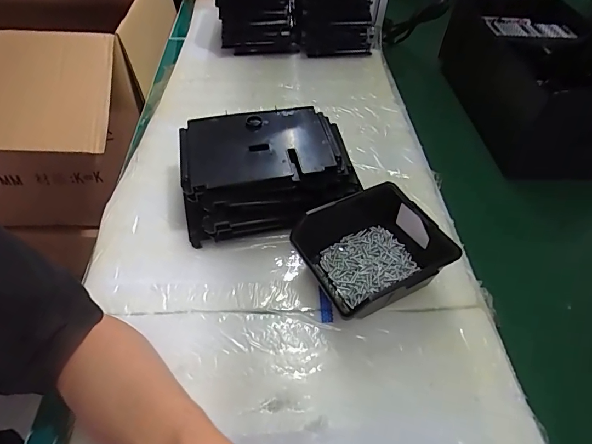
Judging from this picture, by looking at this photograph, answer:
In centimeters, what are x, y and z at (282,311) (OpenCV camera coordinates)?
(-1.4, 9.2, 41.8)

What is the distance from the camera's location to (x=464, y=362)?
385mm

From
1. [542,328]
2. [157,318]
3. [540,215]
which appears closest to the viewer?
[157,318]

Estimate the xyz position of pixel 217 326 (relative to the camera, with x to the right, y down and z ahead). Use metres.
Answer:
(-0.078, 0.104, 0.405)

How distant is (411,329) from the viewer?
0.406 meters

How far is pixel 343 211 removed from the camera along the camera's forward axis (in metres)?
0.449

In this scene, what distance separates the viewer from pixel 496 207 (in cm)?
69.1

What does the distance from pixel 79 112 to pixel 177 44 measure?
1.251 feet

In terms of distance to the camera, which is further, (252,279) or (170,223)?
(170,223)

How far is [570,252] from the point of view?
643 millimetres

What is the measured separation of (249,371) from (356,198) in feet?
0.695

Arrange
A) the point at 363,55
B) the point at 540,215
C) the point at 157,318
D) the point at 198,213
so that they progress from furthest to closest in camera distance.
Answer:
the point at 363,55
the point at 540,215
the point at 198,213
the point at 157,318

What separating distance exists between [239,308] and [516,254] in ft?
1.695

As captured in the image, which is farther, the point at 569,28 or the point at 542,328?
the point at 569,28

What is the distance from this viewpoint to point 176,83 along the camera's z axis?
71.9 cm

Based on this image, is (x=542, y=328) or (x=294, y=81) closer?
(x=542, y=328)

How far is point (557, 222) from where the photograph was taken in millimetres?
648

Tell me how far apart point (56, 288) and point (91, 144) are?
1.039ft

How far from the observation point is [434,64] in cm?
82.5

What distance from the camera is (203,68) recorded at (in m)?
0.735

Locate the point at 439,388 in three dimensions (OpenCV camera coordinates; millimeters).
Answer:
(131, 152, 372)

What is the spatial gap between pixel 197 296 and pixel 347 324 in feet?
0.519

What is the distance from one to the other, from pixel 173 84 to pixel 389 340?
0.567m
